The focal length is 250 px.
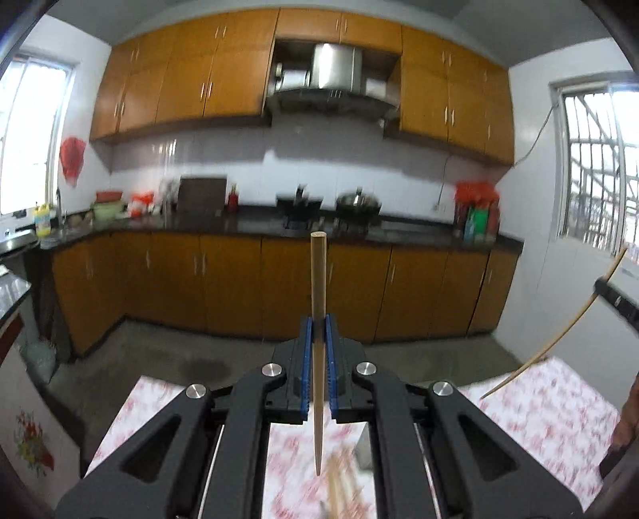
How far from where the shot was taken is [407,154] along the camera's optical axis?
178.0 centimetres

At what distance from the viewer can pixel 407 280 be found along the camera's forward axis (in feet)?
4.803

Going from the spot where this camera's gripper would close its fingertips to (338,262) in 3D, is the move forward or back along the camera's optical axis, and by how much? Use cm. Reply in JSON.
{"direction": "forward", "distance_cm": 127.5}

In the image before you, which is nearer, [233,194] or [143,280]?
[143,280]

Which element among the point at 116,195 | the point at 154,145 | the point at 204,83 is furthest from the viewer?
the point at 154,145

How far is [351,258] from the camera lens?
4.610 ft

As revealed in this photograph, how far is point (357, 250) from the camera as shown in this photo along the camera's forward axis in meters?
1.394

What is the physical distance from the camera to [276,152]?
1.729 meters

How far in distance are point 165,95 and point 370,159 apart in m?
1.637

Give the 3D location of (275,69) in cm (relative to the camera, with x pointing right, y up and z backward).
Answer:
(-31.8, 139.3, -139.1)

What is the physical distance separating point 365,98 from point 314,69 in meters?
0.432

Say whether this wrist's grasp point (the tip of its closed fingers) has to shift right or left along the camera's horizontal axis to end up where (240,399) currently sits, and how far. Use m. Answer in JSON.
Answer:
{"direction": "left", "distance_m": 0.022}

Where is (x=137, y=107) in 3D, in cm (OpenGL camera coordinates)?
(-134.7, 112.6, -119.0)

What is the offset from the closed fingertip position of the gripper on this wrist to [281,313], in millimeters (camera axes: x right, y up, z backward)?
(-229, -299, -1343)

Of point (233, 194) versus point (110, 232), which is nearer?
point (110, 232)

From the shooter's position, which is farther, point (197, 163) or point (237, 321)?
point (197, 163)

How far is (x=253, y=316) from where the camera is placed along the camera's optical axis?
1.467m

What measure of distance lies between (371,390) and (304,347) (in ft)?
0.109

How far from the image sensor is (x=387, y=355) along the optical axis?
1.487 metres

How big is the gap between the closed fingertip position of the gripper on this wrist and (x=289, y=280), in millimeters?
1299

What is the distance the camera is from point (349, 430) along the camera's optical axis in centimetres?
36.2

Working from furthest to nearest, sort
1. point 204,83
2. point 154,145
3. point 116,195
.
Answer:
point 154,145, point 116,195, point 204,83

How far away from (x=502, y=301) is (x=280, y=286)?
1.729 metres

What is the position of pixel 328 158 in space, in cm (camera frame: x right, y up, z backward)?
(7.0, 76.4, -176.4)

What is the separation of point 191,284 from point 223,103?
1.172 meters

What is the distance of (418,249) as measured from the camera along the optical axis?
4.637ft

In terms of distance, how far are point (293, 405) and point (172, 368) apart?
4.888 ft
